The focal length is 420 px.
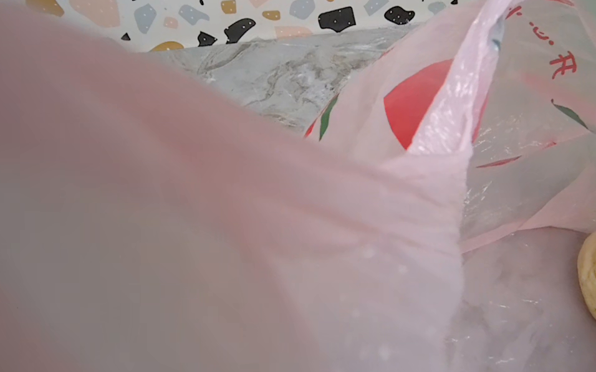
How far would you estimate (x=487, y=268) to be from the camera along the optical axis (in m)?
0.310

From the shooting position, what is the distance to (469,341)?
0.904ft

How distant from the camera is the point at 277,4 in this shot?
24.10 inches

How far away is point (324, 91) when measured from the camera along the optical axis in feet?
1.644

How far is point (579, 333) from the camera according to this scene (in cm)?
26.8

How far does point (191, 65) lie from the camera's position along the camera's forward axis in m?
0.571

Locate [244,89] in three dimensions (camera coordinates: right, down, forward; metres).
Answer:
(-0.063, -0.111, 0.520)

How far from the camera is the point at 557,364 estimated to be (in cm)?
25.7

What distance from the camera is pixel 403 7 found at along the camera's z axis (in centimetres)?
62.8

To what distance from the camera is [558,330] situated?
27.1cm
